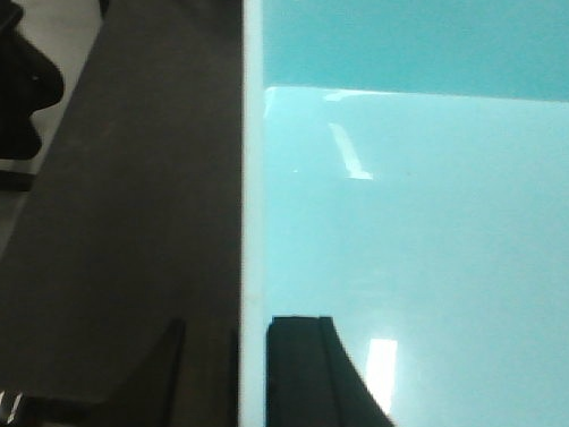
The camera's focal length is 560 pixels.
Prompt: Let me know the depth of the blue bin at column 435, row 229.
Response: 0.224 metres.

Prompt: What's the camera depth reading for point column 406, row 165?
Response: 0.235 metres.

Prompt: distance from camera to point column 317, row 239?
Response: 0.230 metres.

Prompt: depth check: point column 559, row 231 beyond point column 185, row 160?
Response: No.

Prompt: Estimate, in the real 3D scene, the distance from point column 185, row 160 to the blue bin at column 435, row 229.
Response: 0.455 metres.

Prompt: Of the two, point column 87, row 206 and point column 266, row 359, which one is farther back?
Response: Point column 87, row 206.

Prompt: quick q: point column 101, row 276 under 0.8 metres from the cam?
Response: Yes.

Prompt: Measure point column 559, row 231 to point column 266, row 359, straight line.
Response: 0.170 metres.

